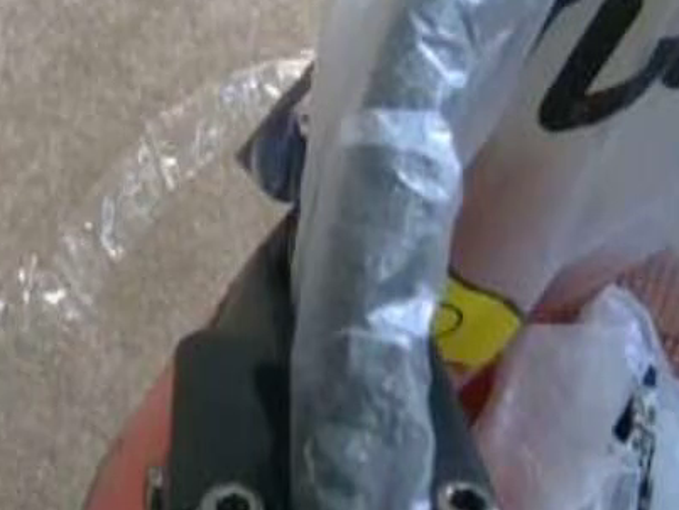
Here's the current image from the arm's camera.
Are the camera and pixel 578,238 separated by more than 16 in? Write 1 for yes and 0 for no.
0
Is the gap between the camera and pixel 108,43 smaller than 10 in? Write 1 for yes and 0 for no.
0
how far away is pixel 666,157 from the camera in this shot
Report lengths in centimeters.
about 18.2 cm
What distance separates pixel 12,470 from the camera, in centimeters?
about 42.2 cm
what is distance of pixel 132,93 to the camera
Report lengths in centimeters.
about 55.3 cm
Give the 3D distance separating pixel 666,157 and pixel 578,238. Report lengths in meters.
about 0.021 m
